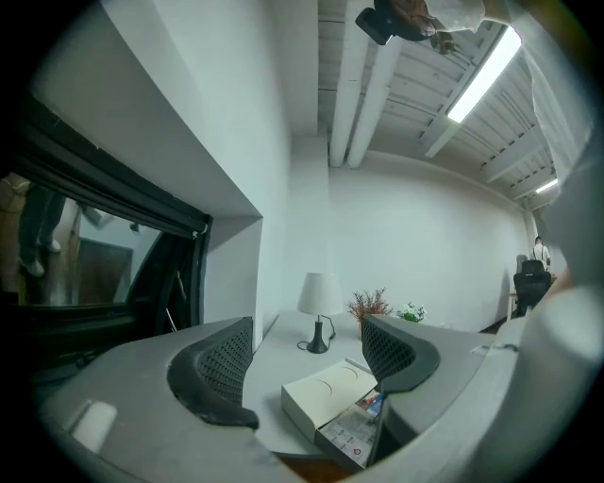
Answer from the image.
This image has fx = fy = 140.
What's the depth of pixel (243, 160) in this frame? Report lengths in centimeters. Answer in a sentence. Pixel (243, 160) appears at a camera distance of 41 cm.
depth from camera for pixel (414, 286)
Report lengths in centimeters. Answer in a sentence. Pixel (414, 286) is at a depth of 121 cm.
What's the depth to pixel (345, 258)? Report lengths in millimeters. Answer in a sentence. Along the camera's viewing axis, pixel (345, 258) is 1325 mm out.
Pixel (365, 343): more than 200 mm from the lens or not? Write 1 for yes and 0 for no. 0
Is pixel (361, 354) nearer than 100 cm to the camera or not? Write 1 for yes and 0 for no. 1
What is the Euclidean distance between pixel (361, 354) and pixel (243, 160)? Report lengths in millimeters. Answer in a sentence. The distance of pixel (361, 354) from pixel (243, 160) is about 884 mm.
